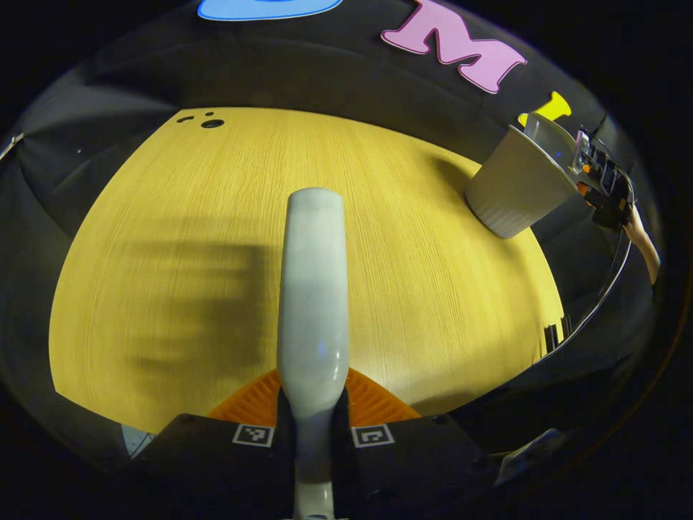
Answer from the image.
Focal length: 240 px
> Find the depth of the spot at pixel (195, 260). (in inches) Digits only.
8.8
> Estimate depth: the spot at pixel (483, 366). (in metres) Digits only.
0.278
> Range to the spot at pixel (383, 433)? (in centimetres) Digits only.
6.3
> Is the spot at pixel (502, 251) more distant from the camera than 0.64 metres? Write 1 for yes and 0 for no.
0
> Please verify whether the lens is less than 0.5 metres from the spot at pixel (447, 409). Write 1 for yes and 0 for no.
1
